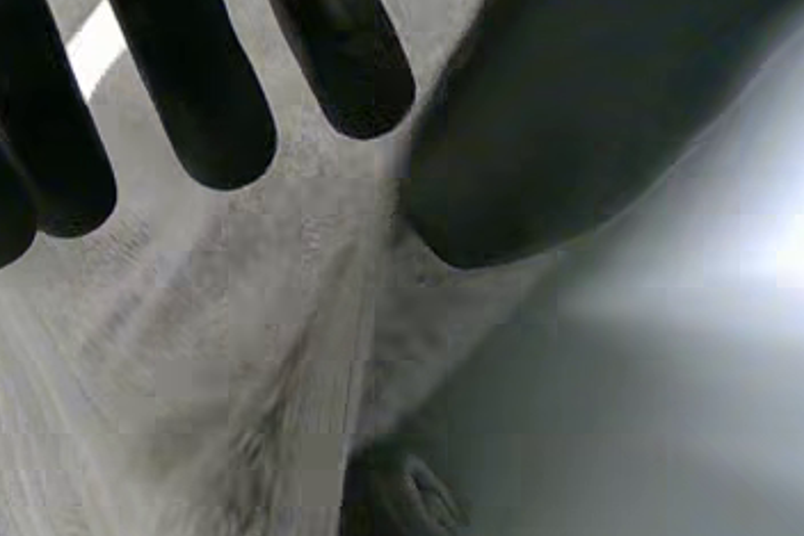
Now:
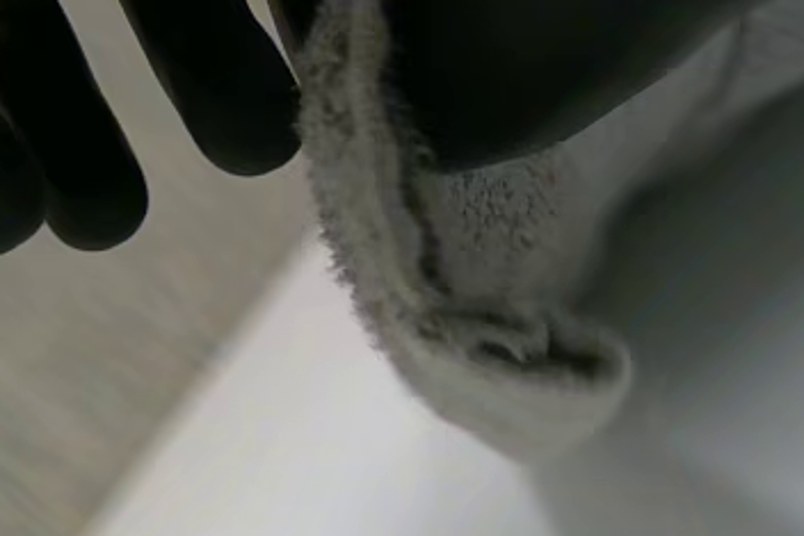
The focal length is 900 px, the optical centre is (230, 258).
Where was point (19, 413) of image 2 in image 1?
out of view
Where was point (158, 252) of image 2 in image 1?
out of view
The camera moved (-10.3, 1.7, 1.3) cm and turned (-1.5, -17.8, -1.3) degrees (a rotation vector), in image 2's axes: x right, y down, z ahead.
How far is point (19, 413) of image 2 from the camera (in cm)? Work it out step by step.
In image 1: out of view, so can't triangulate
Depth ≈ 61.9 cm
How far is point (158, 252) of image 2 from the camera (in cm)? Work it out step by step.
In image 1: out of view, so can't triangulate
Depth ≈ 62.4 cm
